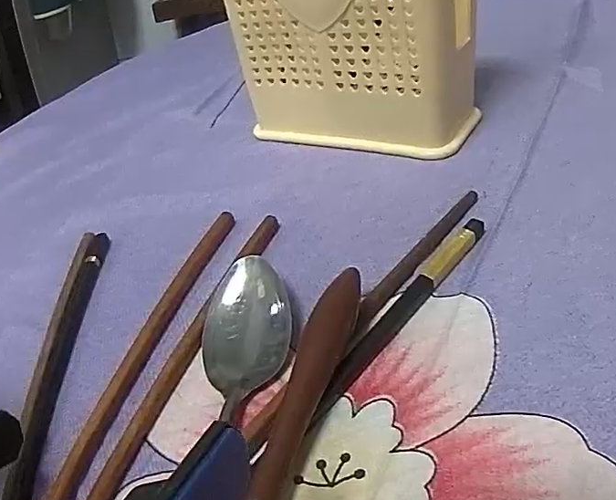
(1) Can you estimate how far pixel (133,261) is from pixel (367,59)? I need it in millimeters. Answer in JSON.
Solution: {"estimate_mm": 153}
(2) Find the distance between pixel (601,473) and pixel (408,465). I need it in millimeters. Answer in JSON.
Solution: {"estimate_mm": 57}
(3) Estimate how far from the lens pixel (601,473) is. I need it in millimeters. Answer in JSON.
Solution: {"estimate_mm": 135}
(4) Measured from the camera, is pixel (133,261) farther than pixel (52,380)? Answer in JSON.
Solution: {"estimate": true}
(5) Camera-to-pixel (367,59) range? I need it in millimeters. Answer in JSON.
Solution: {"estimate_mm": 275}
